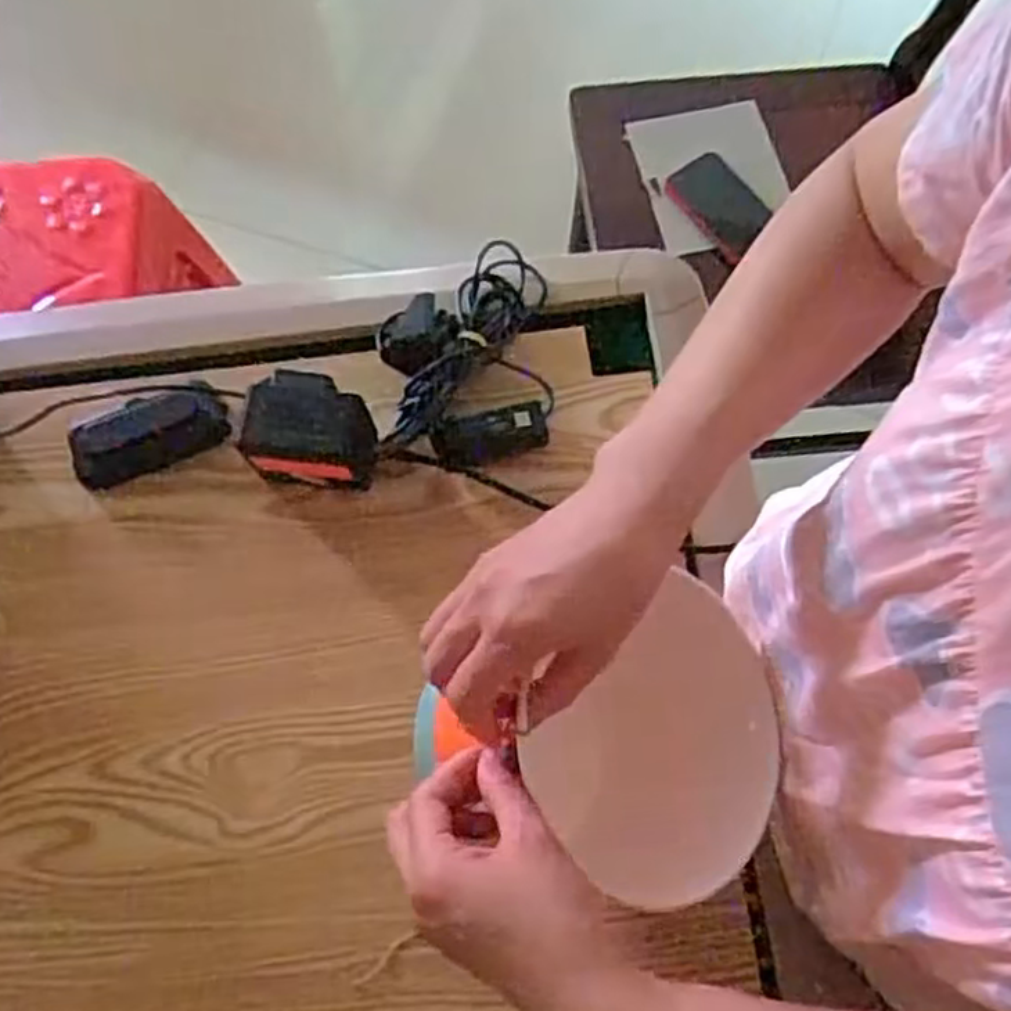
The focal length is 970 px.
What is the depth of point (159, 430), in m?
0.666
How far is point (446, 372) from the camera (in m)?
0.660
